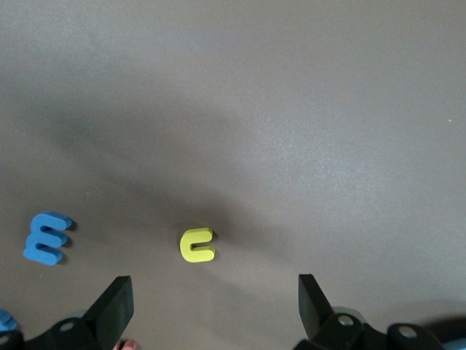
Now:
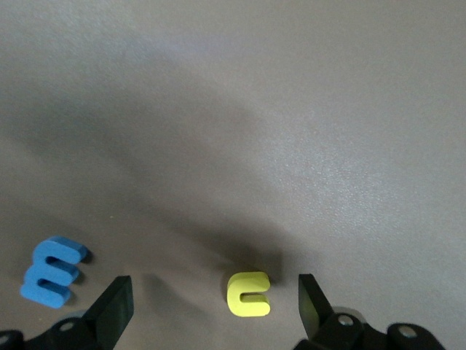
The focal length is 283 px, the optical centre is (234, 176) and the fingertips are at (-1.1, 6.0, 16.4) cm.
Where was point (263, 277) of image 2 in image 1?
[207, 231]
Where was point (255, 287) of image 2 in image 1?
[201, 239]
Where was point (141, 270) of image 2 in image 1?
[115, 233]
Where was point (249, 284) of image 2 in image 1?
[196, 237]
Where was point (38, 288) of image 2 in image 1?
[36, 251]
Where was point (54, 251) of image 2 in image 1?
[46, 222]
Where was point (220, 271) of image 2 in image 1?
[175, 228]
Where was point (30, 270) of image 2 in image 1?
[30, 237]
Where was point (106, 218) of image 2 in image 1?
[84, 194]
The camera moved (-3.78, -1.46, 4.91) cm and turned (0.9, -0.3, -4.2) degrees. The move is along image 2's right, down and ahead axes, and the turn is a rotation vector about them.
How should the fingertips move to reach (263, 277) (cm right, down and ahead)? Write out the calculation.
In image 1: (207, 231)
Lens distortion: small
Without the rotation = (207, 231) rotated by (-0.9, 0.3, 4.2) degrees = (204, 234)
Parallax in x = 204 - 263 = -59 px
Pixels from centre = 204 - 234 = -30 px
Depth = (focal length · move right - pixels from centre · move ahead) / parallax = (283 · (-3.78) - (-30) · 4.91) / (-59) = (-1069.74 - (-147.3)) / (-59) = -922.44 / (-59) = 15.6 cm
Right of the camera = (x - centre x) · depth / focal length = (263 - 234) · 15.6 / 283 = 1.6 cm
Down from the camera = (y - centre y) · depth / focal length = (277 - 176) · 15.6 / 283 = 5.6 cm
Offset = (right, down, depth) - fingertips = (1.6, 5.6, 15.6) - (-1.1, 6.0, 16.4) = (2.7, -0.4, -0.8) cm
Is that point where the fingertips would close? maybe
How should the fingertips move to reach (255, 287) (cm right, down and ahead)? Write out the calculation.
In image 1: (201, 239)
Lens distortion: small
Without the rotation = (201, 239) rotated by (-0.9, 0.3, 4.2) degrees = (198, 241)
Parallax in x = 198 - 255 = -57 px
Pixels from centre = 198 - 234 = -36 px
Depth = (focal length · move right - pixels from centre · move ahead) / parallax = (283 · (-3.78) - (-36) · 4.91) / (-57) = (-1069.74 - (-176.76)) / (-57) = -892.98 / (-57) = 15.7 cm
Right of the camera = (x - centre x) · depth / focal length = (255 - 234) · 15.7 / 283 = 1.2 cm
Down from the camera = (y - centre y) · depth / focal length = (287 - 176) · 15.7 / 283 = 6.2 cm
Offset = (right, down, depth) - fingertips = (1.2, 6.2, 15.7) - (-1.1, 6.0, 16.4) = (2.3, 0.2, -0.7) cm
Is that point where the fingertips would close? maybe
